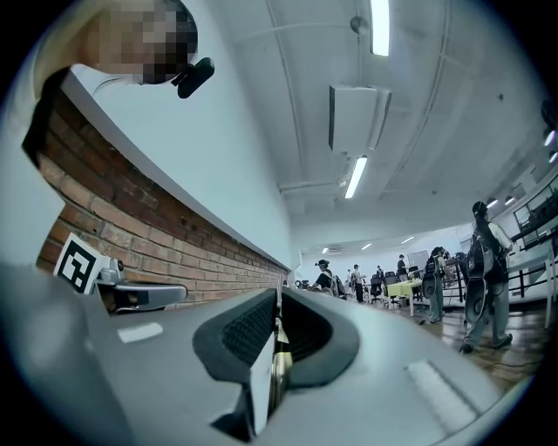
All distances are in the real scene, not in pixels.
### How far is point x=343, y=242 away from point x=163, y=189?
380.5 centimeters

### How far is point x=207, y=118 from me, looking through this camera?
55.7 centimeters

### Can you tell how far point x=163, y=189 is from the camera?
46.8 centimeters

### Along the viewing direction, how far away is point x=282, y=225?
255.2 centimeters

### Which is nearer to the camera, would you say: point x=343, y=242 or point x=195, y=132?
point x=195, y=132

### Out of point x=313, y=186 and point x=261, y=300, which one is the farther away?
point x=313, y=186

